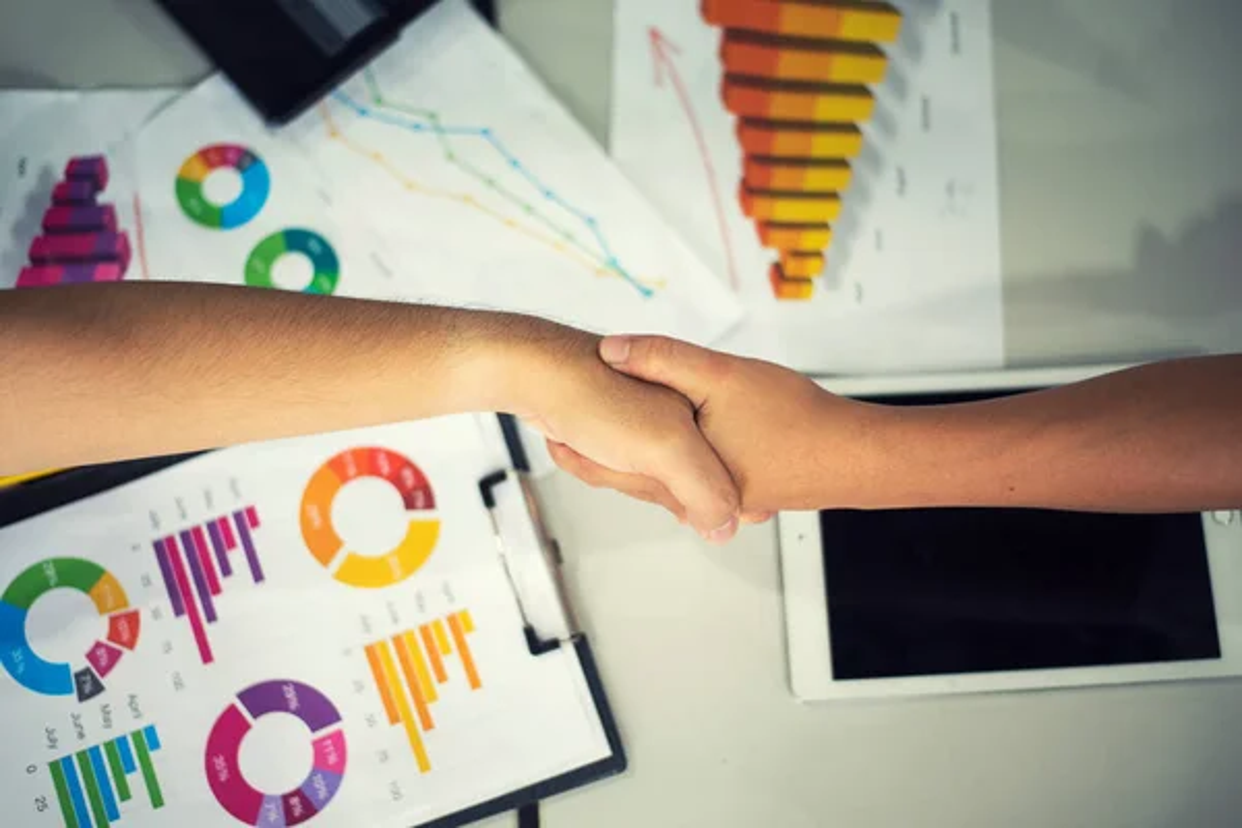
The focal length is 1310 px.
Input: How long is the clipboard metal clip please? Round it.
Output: roughly 10 centimetres
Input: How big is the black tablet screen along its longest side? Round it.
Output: roughly 21 centimetres
